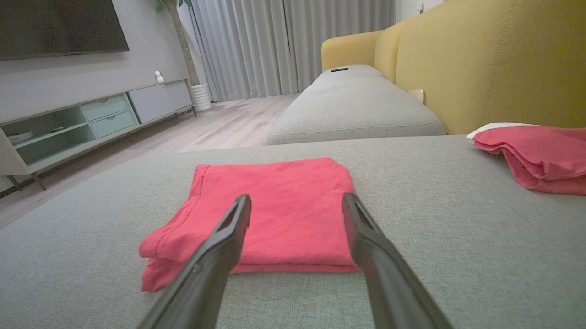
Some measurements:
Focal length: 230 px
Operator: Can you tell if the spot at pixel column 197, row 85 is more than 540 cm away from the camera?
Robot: No
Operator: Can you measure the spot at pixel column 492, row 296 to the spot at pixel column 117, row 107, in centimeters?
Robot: 266.5 cm
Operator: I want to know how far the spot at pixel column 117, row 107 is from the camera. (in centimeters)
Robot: 201.2 cm
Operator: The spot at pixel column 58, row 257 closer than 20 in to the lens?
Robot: Yes
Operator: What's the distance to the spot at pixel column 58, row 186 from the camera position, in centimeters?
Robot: 152.8 cm
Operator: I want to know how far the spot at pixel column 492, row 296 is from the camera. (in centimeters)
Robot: 15.9 cm
